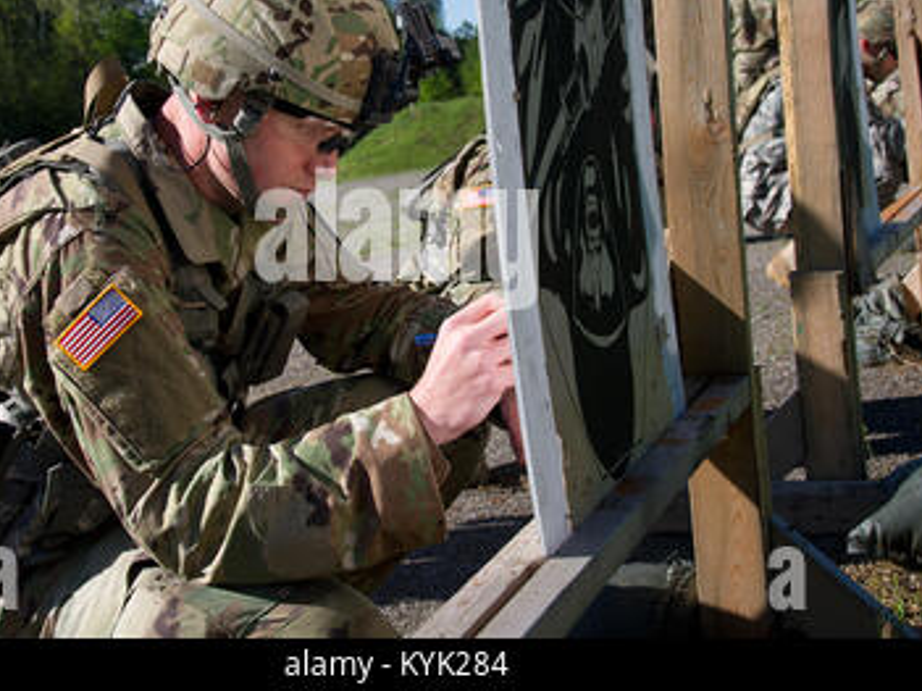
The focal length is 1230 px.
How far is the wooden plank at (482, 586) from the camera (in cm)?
154.6
